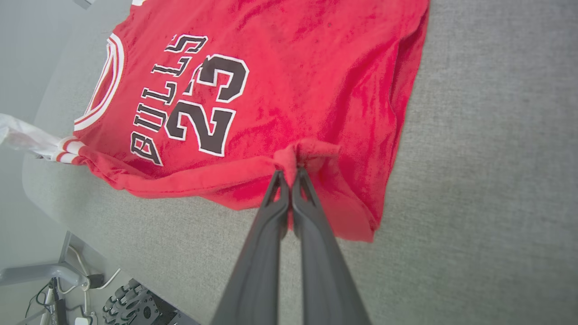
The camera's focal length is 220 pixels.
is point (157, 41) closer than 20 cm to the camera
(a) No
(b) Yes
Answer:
a
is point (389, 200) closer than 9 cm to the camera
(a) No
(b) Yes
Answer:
a
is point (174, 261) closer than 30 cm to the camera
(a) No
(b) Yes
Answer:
b
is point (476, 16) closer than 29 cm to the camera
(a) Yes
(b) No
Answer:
a
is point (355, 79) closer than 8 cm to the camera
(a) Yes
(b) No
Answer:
b
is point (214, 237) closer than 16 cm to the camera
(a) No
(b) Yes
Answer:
a
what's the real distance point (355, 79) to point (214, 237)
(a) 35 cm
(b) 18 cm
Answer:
b
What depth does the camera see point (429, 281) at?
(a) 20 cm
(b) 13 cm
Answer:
b
